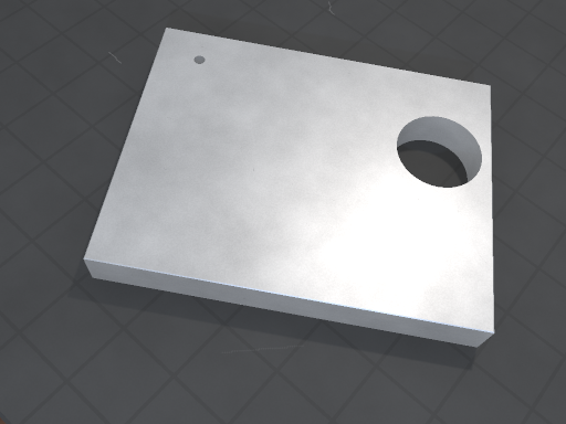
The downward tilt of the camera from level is 60 deg.
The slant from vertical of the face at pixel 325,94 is 90 deg.
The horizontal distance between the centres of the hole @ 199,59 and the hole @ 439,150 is 15.4 centimetres.
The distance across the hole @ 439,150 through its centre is 5.0 centimetres.
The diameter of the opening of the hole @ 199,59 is 0.7 centimetres.
